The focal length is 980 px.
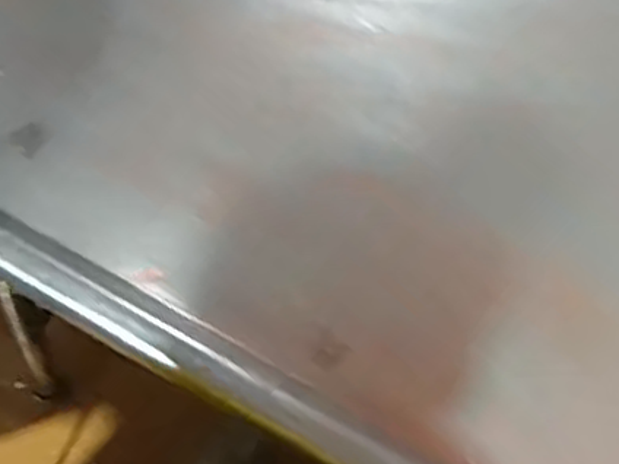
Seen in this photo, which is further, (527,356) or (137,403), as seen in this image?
(137,403)

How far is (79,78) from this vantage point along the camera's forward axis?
0.834m

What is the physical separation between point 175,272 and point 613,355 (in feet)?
1.190

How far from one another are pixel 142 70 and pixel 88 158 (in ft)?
0.294

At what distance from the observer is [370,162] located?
33.23 inches

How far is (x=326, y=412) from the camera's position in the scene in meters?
0.765

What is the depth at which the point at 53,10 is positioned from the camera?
831 mm

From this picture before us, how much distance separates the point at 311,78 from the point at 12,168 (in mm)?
266

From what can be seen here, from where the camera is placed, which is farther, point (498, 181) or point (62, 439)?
point (62, 439)

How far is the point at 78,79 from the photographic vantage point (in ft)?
2.735

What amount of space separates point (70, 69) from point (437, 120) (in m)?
0.318

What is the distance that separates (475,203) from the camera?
86.5 centimetres

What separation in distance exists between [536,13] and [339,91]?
32.1 centimetres

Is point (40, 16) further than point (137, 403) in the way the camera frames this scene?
No

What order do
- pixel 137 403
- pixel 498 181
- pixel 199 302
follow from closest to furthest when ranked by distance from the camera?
pixel 199 302, pixel 498 181, pixel 137 403

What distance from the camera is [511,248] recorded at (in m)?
0.868

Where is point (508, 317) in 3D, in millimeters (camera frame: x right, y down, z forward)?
(163, 71, 851)

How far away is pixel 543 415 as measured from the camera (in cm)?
81.5

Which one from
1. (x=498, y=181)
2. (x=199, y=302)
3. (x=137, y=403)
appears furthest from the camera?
(x=137, y=403)

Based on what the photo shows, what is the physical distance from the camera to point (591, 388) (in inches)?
32.67

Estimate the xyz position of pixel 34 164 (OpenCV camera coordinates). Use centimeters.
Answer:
(-23.5, -5.9, 81.3)

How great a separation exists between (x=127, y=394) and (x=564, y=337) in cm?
82.2

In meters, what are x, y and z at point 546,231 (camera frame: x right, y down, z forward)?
(0.199, 0.000, 0.879)
